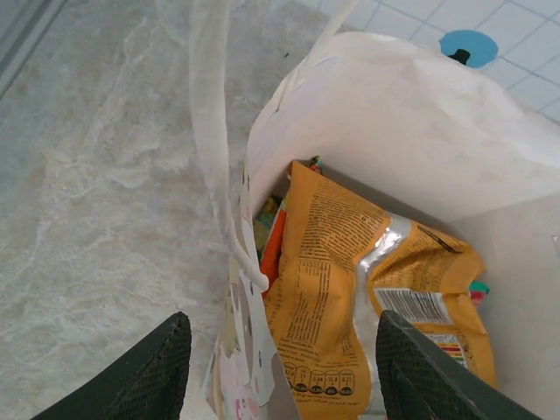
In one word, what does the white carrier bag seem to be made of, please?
Paper
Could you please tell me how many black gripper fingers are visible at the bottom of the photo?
Two fingers
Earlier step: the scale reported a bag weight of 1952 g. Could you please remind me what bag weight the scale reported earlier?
1952 g
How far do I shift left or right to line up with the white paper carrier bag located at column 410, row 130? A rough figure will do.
Something like 3 inches right.
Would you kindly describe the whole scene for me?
An open white bag with handles stands on a grey, marbled-looking surface, with a mustard-orange packet and some other colourful items inside it. Two black gripper fingers reach in from the bottom of the view. Part of a white tiled surface with a round blue object shows at the top right.
